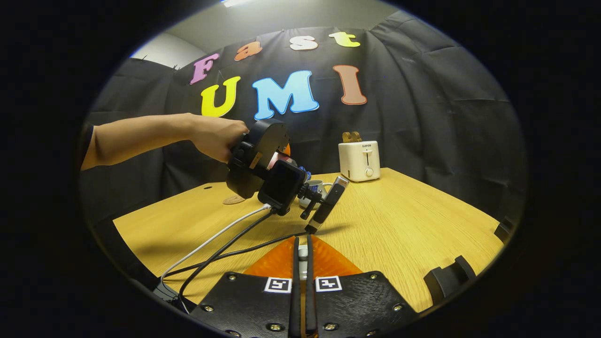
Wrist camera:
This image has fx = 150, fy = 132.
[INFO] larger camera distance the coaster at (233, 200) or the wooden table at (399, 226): the coaster
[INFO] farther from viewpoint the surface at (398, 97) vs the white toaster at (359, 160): the surface at (398, 97)
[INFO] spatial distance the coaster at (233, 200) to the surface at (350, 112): 0.712 m
